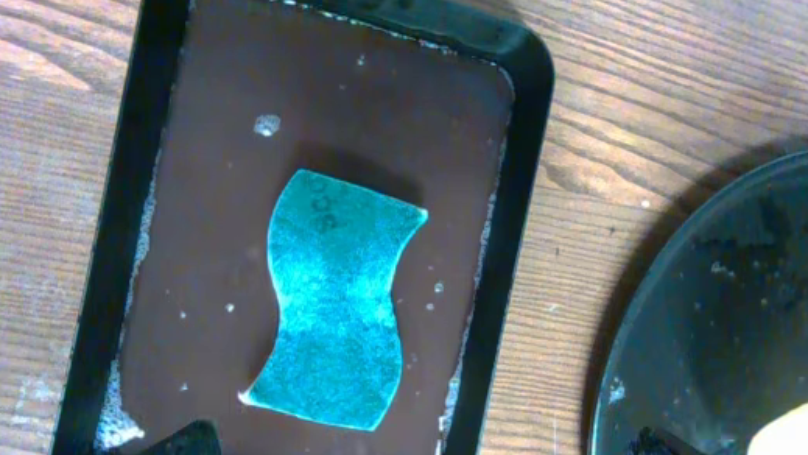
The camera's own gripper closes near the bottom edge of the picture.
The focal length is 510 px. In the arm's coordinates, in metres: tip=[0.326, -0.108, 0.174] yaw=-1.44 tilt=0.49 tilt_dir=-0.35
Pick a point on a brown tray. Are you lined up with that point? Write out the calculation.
Brown tray: at (220, 209)
Going straight down, the gripper lands at: (345, 330)
Error right in the image: about -0.062 m
Error up in the image: about 0.061 m
Image right, in the arm's axes = (cos(yaw), sin(yaw)) = (cos(-1.44), sin(-1.44)) = (0.130, -0.991)
Image up, in the arm's axes = (-sin(yaw), cos(yaw)) = (0.991, 0.130)
Move = error right * image right + error up * image up = -0.062 * (0.130, -0.991) + 0.061 * (0.991, 0.130) = (0.052, 0.069) m
Goal = tip + move = (0.326, -0.108) + (0.052, 0.069) = (0.378, -0.039) m
Length of the move = sqrt(0.052^2 + 0.069^2) = 0.086 m
Lined up (within 0.02 m)? 0.086 >= 0.02, so no
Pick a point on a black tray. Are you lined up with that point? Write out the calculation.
Black tray: at (488, 318)
Going straight down, the gripper lands at: (345, 330)
Error right in the image: about 0.075 m
Error up in the image: about 0.005 m
Image right, in the arm's axes = (cos(yaw), sin(yaw)) = (cos(-1.44), sin(-1.44)) = (0.130, -0.991)
Image up, in the arm's axes = (-sin(yaw), cos(yaw)) = (0.991, 0.130)
Move = error right * image right + error up * image up = 0.075 * (0.130, -0.991) + 0.005 * (0.991, 0.130) = (0.015, -0.074) m
Goal = tip + move = (0.326, -0.108) + (0.015, -0.074) = (0.341, -0.182) m
Length of the move = sqrt(0.015^2 + (-0.074)^2) = 0.076 m
Lined up (within 0.02 m)? 0.076 >= 0.02, so no
